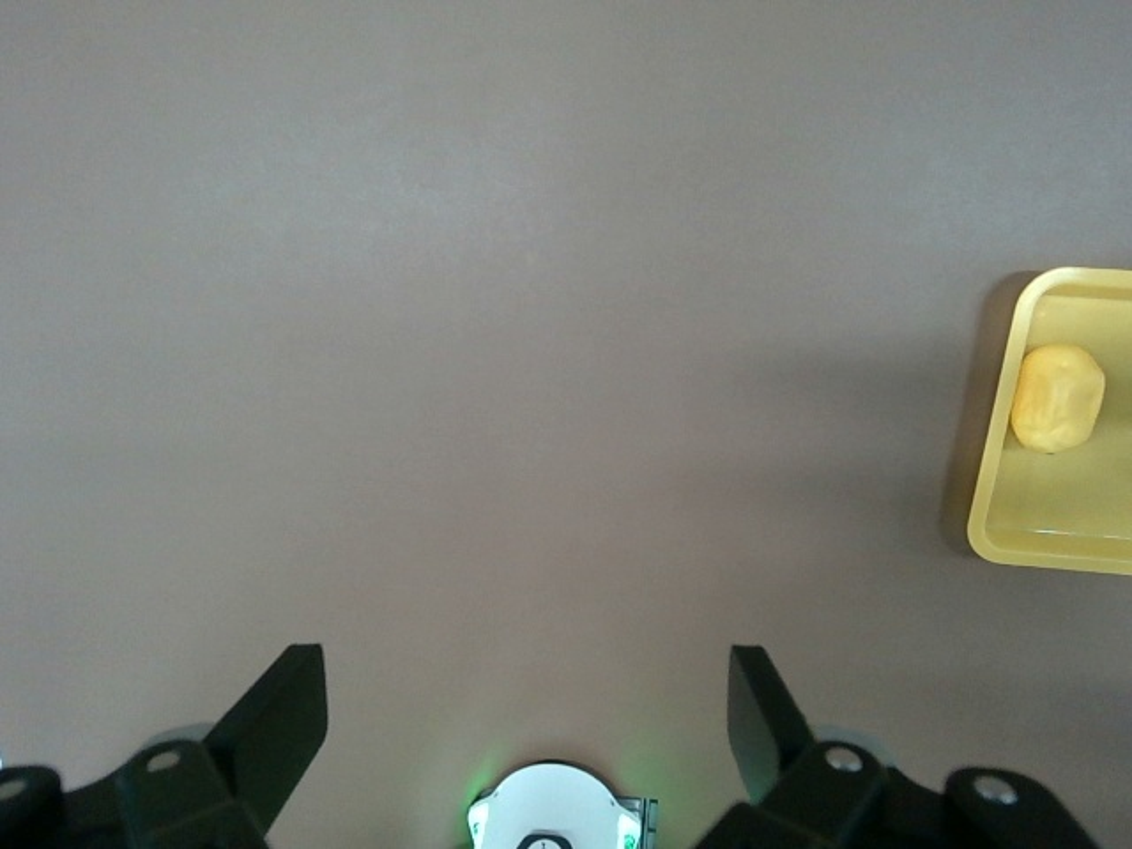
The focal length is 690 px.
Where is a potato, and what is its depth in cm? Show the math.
Position in the image: (1058, 397)
Edges: (1046, 454), (1070, 345)
Size in the image = √((1070 - 1046)² + (454 - 345)²) = 112 px
Actual size ≈ 9.3 cm
Depth = focal length · actual size / size in the image = 690 · 9.3 / 112 = 57.3 cm
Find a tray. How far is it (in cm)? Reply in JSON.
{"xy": [1062, 529], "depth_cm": 62.7}
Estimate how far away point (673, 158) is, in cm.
58.2
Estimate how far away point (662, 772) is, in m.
0.720
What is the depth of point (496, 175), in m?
0.598
